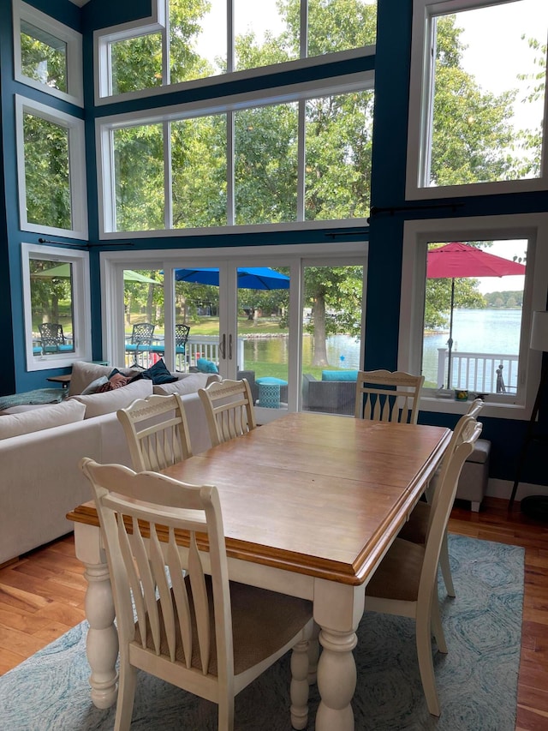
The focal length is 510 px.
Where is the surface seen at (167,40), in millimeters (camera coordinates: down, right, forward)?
(-3960, -1301, 6191)

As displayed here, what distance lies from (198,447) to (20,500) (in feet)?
5.34

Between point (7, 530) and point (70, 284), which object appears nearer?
point (7, 530)

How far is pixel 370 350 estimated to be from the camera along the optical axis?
4465 millimetres

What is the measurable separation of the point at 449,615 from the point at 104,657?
1.62m

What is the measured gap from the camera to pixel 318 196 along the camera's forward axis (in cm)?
554

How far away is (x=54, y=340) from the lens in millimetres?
6598

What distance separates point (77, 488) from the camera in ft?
10.3

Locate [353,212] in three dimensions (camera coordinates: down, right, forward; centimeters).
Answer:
(-161, 84, 535)

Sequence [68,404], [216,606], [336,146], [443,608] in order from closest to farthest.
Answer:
1. [216,606]
2. [443,608]
3. [68,404]
4. [336,146]

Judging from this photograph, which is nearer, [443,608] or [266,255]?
[443,608]

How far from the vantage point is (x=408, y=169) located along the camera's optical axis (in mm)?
4148

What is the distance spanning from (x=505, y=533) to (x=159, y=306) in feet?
16.1

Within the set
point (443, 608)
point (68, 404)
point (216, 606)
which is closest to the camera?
point (216, 606)

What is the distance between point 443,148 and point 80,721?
176 inches

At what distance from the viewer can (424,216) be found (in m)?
4.14

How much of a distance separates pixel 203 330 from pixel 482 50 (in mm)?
4035

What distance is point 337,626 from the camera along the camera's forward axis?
4.38 ft

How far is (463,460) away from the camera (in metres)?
1.68

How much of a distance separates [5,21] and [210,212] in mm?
2960

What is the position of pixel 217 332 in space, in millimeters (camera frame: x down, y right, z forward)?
(-414, -705, 6285)

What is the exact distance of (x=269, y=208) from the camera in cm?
583

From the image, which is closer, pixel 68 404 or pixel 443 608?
pixel 443 608
